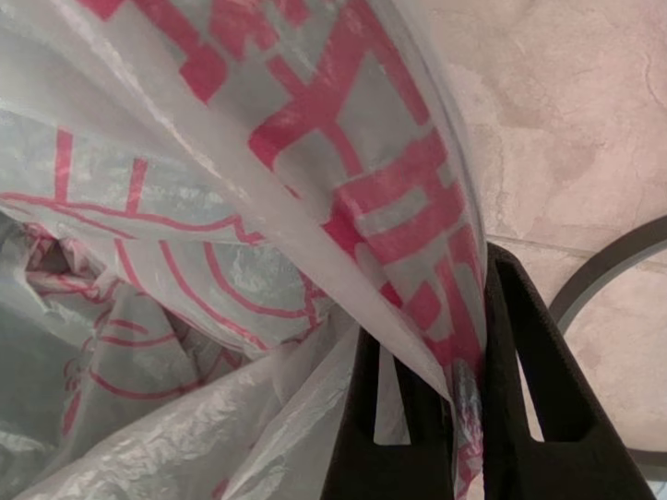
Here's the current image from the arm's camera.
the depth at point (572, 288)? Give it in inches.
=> Point (572, 288) sits about 15.3 in away.
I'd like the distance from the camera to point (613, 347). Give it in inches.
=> It's roughly 16.2 in from the lens.
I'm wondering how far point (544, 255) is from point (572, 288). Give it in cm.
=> The distance is about 3.3 cm.
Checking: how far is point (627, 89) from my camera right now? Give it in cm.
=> Estimated at 31.8 cm.
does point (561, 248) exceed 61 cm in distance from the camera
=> no
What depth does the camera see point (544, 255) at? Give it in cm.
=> Looks like 38.0 cm.
